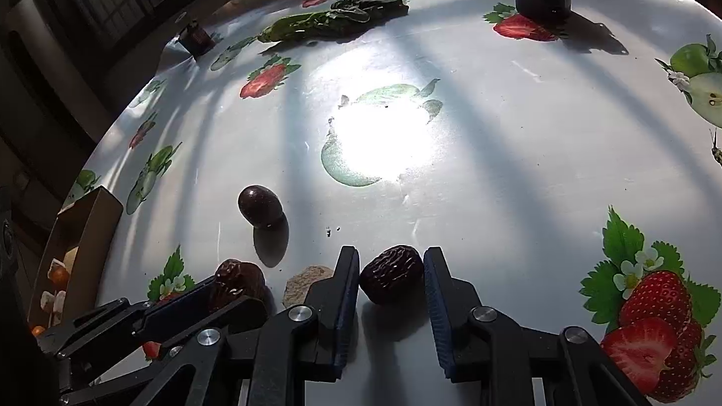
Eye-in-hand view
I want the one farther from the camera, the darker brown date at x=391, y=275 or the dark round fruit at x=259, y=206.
The dark round fruit is deeper.

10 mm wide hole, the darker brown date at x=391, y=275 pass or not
no

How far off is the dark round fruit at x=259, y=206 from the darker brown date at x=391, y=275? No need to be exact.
Looks like 85 mm.

